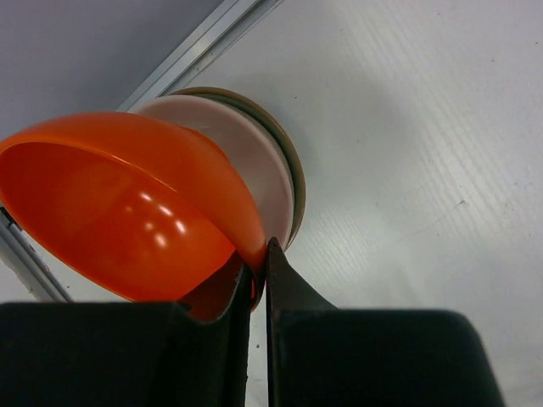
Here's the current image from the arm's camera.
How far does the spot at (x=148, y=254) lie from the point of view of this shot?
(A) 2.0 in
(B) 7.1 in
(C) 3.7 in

B

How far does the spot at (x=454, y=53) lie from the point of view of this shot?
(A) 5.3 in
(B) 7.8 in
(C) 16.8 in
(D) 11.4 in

B

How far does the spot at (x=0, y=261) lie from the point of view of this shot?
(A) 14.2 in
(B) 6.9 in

A

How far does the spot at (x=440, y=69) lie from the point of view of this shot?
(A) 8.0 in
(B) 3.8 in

A

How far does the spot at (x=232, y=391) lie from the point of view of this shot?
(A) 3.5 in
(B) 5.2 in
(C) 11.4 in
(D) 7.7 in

A

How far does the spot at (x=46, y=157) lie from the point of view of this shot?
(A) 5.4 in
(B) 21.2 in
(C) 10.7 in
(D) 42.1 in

A

